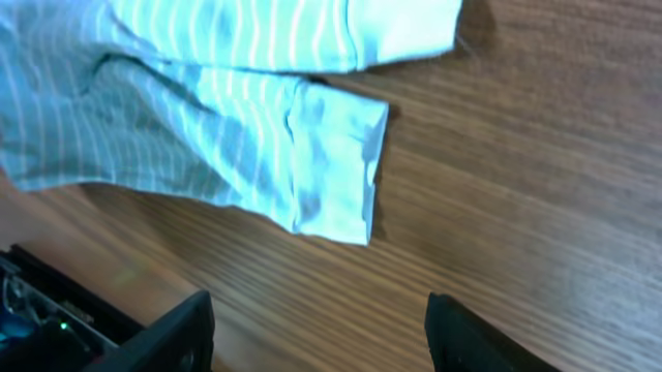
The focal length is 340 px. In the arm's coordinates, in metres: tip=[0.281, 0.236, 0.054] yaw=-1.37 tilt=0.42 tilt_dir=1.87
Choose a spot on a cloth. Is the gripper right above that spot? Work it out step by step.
Cloth: at (150, 107)
Going straight down, the gripper lands at: (389, 201)
Offset right in the image ≈ -0.122 m
Offset up in the image ≈ 0.032 m
Image right, in the arm's axes = (cos(yaw), sin(yaw)) = (cos(-1.37), sin(-1.37)) = (0.199, -0.980)
Image up, in the arm's axes = (-sin(yaw), cos(yaw)) = (0.980, 0.199)
Move = offset right · image right + offset up · image up = -0.122 · (0.199, -0.980) + 0.032 · (0.980, 0.199) = (0.007, 0.126) m
Target = tip + move = (0.281, 0.236) + (0.007, 0.126) = (0.288, 0.362) m
Length of the move = √(0.007² + 0.126²) = 0.126 m
Lined up (within 0.02 m)? 0.126 ≥ 0.02, so no
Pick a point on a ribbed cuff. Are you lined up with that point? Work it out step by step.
Ribbed cuff: at (400, 30)
Going straight down, the gripper lands at: (389, 201)
Offset right in the image ≈ 0.001 m
Offset up in the image ≈ 0.070 m
Image right, in the arm's axes = (cos(yaw), sin(yaw)) = (cos(-1.37), sin(-1.37)) = (0.199, -0.980)
Image up, in the arm's axes = (-sin(yaw), cos(yaw)) = (0.980, 0.199)
Move = offset right · image right + offset up · image up = 0.001 · (0.199, -0.980) + 0.070 · (0.980, 0.199) = (0.069, 0.013) m
Target = tip + move = (0.281, 0.236) + (0.069, 0.013) = (0.350, 0.249) m
Length of the move = √(0.069² + 0.013²) = 0.070 m
Lined up (within 0.02 m)? 0.070 ≥ 0.02, so no
